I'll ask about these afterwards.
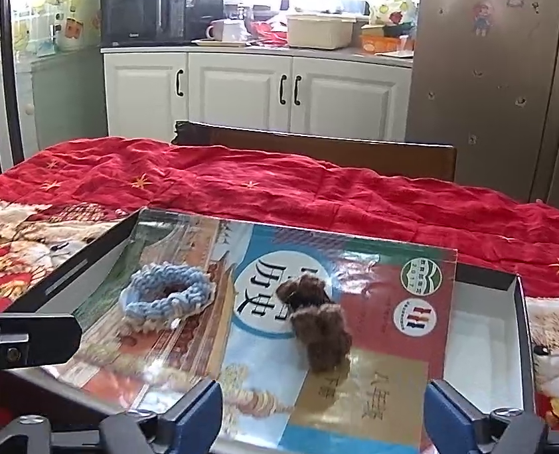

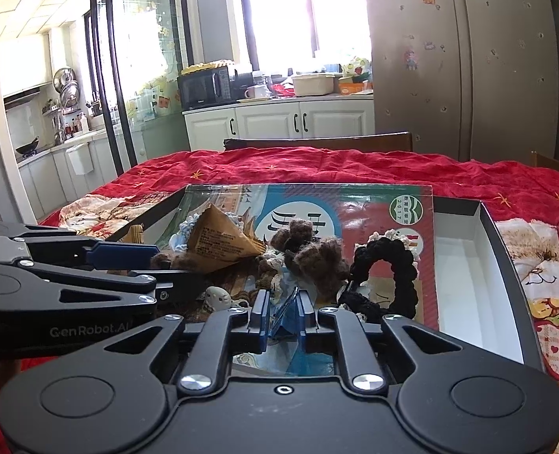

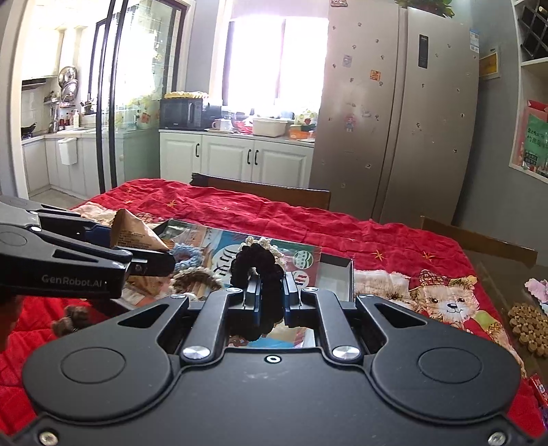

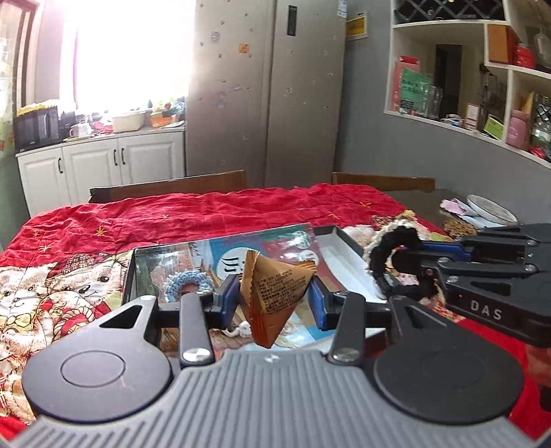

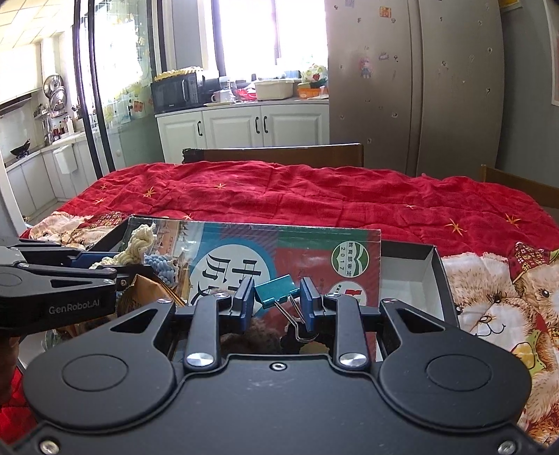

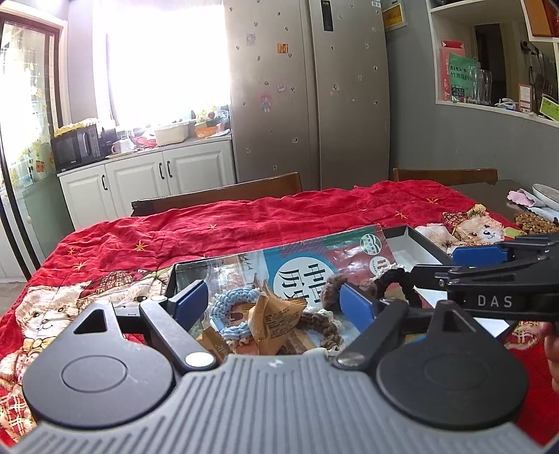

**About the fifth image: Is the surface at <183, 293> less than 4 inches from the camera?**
Nope

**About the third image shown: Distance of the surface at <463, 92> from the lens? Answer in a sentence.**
The camera sees the surface at <463, 92> at a depth of 38.4 inches.

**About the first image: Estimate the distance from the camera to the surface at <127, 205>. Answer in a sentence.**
Measured from the camera, the surface at <127, 205> is 20.6 inches away.

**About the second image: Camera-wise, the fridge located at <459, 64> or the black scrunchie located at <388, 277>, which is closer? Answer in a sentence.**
Of the fridge located at <459, 64> and the black scrunchie located at <388, 277>, the shallower in depth is the black scrunchie.

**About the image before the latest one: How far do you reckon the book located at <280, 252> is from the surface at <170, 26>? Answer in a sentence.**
The 3D distance between the book located at <280, 252> and the surface at <170, 26> comes to 96.7 inches.

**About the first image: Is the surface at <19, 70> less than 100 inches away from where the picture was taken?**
Yep

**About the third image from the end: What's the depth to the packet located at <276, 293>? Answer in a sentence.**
The packet located at <276, 293> appears at a camera distance of 5.1 inches.

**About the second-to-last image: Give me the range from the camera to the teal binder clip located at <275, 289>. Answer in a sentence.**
The estimated depth of the teal binder clip located at <275, 289> from the camera is 5.5 inches.

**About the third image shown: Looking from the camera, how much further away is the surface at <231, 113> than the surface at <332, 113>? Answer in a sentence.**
The surface at <231, 113> is more remote from the camera than the surface at <332, 113> by 30.8 inches.

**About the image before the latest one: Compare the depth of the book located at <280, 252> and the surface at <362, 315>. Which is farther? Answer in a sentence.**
In terms of distance to the camera, between the book located at <280, 252> and the surface at <362, 315> the larger belongs to the book located at <280, 252>.

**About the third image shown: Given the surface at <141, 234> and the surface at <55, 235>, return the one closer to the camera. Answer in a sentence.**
Of the surface at <141, 234> and the surface at <55, 235>, the one in front from the camera's view is the surface at <55, 235>.

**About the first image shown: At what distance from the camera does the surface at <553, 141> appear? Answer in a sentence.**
Measured from the camera, the surface at <553, 141> is 47.5 inches away.

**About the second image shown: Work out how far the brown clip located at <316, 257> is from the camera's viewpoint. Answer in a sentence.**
The brown clip located at <316, 257> has a depth from the camera of 6.9 inches.

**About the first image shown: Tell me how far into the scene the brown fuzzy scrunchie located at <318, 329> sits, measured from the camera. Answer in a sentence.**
The brown fuzzy scrunchie located at <318, 329> lies at roughly 11.0 inches from the camera.

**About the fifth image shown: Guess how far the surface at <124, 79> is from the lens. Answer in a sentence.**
The z-distance from the camera to the surface at <124, 79> is 61.1 inches.

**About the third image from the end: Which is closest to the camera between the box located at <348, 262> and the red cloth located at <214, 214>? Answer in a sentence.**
Looking at the box located at <348, 262> and the red cloth located at <214, 214>, the camera sits closer to the box.

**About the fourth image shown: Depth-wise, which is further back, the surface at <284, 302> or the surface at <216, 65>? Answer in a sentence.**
Out of the surface at <284, 302> and the surface at <216, 65>, the one further from the camera is the surface at <216, 65>.

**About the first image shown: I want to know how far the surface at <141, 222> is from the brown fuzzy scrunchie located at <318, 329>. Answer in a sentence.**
The distance from the surface at <141, 222> to the brown fuzzy scrunchie located at <318, 329> is 8.0 inches.

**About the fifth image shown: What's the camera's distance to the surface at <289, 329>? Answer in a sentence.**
The depth of the surface at <289, 329> is 5.7 inches.

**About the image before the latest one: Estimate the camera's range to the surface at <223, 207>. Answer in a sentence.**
Seen from the camera, the surface at <223, 207> lies at a depth of 13.9 inches.

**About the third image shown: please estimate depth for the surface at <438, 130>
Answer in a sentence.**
The distance between the lens and the surface at <438, 130> is 43.4 inches.

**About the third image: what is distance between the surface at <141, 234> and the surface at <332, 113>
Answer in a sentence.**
The 3D distance between the surface at <141, 234> and the surface at <332, 113> comes to 50.3 inches.

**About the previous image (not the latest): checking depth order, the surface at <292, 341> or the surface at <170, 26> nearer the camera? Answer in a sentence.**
For the surface at <292, 341> versus the surface at <170, 26>, closer to the camera is the surface at <292, 341>.

